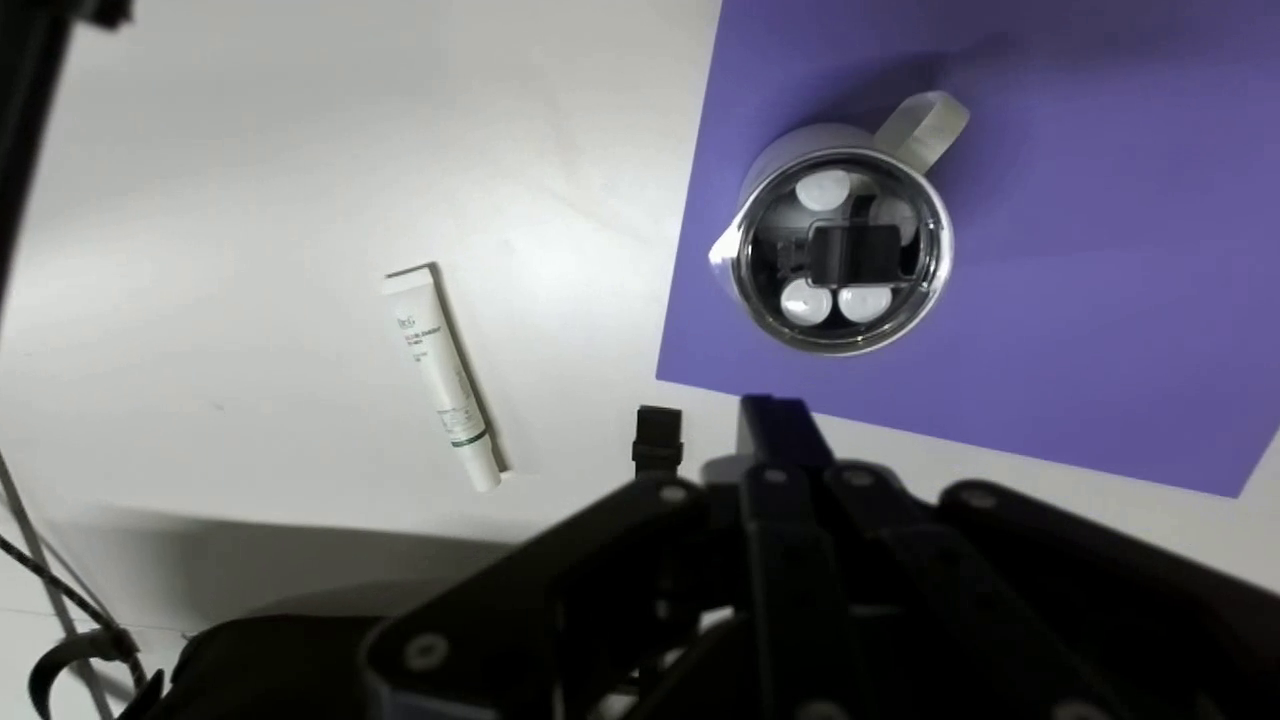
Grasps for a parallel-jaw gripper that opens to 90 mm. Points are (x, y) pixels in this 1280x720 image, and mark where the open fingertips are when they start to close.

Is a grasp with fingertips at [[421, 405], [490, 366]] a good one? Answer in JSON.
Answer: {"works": true}

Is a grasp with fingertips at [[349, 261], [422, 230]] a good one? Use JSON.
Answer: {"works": false, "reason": "misses"}

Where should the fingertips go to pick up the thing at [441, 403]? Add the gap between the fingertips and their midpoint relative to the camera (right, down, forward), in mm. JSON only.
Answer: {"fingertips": [[424, 394], [484, 374]], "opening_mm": 43, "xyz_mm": [-116, 13, 446]}

